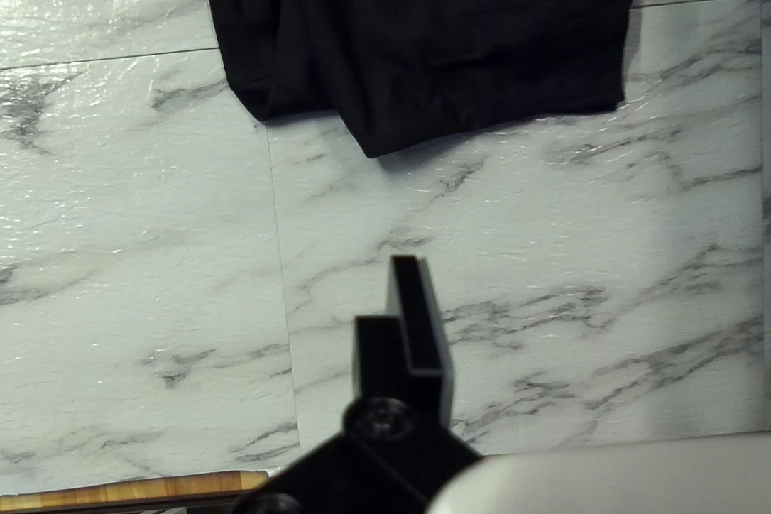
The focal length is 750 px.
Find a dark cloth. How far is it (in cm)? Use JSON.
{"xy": [422, 1], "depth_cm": 44.9}
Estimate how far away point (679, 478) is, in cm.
7.6
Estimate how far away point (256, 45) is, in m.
0.44
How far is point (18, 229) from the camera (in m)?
0.47
